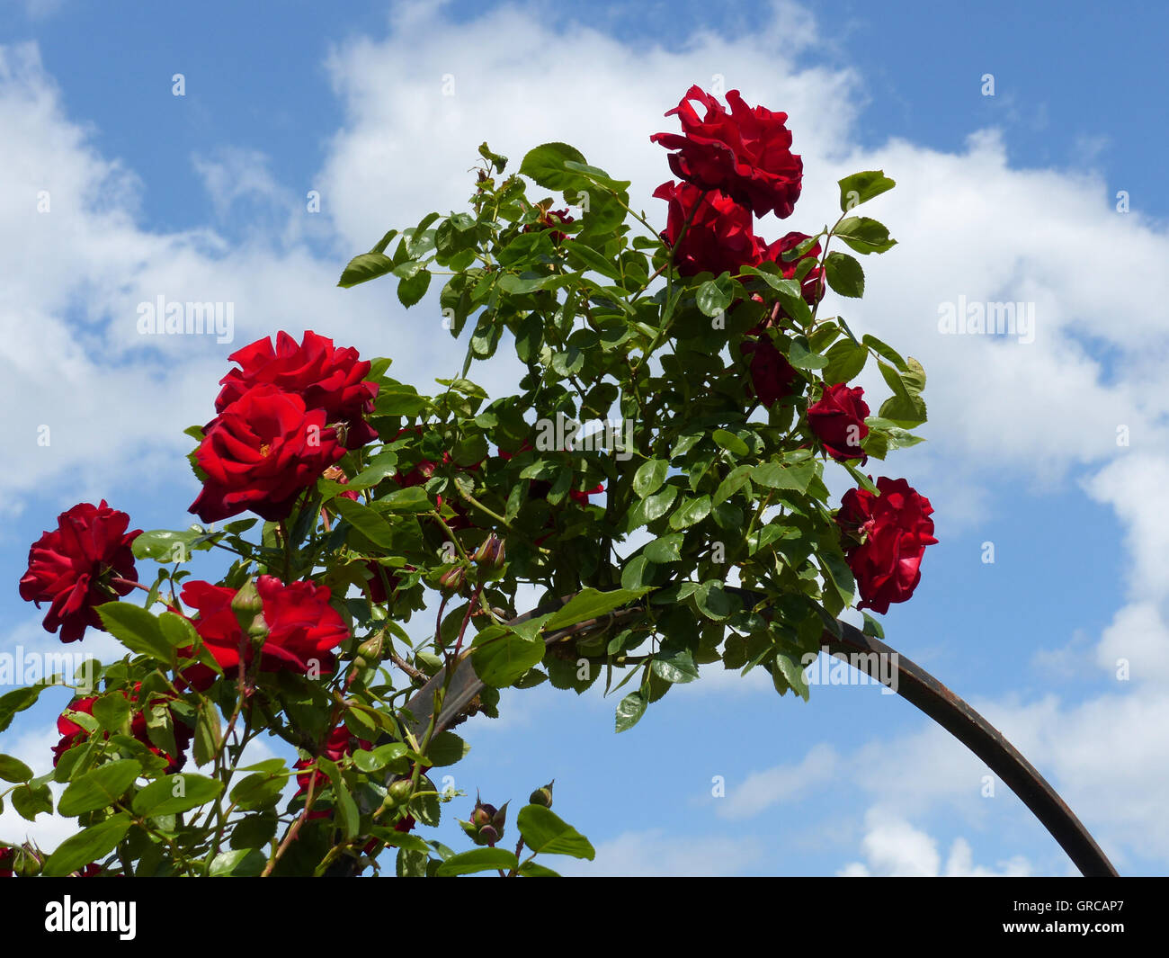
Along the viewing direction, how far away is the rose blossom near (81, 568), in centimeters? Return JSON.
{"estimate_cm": 111.1}
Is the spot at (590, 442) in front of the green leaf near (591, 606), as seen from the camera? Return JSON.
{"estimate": false}
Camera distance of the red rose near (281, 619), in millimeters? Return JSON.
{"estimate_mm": 958}
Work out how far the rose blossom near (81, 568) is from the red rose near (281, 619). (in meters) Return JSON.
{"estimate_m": 0.231}
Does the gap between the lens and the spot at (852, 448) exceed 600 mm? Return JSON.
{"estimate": true}
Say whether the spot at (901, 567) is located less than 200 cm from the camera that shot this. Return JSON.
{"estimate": true}
